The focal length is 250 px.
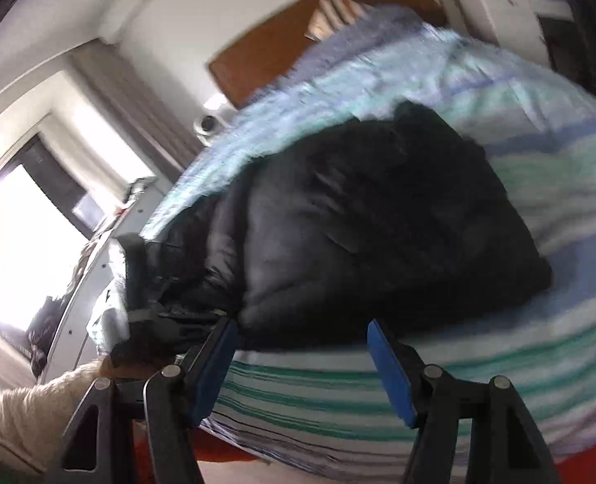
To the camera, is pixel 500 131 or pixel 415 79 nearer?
pixel 500 131

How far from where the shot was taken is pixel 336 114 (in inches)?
23.66

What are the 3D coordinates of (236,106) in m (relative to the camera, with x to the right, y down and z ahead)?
(-0.516, -1.141, 1.861)

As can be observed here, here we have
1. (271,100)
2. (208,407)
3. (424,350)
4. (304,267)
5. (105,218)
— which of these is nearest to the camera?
(208,407)

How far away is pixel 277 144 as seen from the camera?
66.1cm

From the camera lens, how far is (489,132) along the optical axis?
0.242m

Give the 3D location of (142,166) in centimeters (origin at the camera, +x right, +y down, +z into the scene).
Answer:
(-152.3, -75.9, 206.4)

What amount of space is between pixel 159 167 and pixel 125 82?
3.328 ft

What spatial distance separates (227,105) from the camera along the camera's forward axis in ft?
6.508

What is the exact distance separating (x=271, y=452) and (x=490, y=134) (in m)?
0.419

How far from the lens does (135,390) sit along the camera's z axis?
6.2 cm

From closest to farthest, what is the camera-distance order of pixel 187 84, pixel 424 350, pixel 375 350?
pixel 375 350, pixel 424 350, pixel 187 84

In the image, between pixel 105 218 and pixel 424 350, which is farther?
pixel 105 218

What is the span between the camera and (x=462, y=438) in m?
0.093

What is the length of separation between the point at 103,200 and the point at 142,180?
2.253ft

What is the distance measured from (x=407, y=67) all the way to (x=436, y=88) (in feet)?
1.207

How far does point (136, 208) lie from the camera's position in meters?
1.972

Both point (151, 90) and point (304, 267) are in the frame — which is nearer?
point (304, 267)

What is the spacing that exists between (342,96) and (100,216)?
290.4 centimetres

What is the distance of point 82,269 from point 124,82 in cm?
179.1

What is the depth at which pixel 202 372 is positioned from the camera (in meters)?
0.073

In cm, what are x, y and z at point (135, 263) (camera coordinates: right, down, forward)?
(-14.8, 1.8, 19.6)

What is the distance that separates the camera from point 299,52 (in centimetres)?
141.3
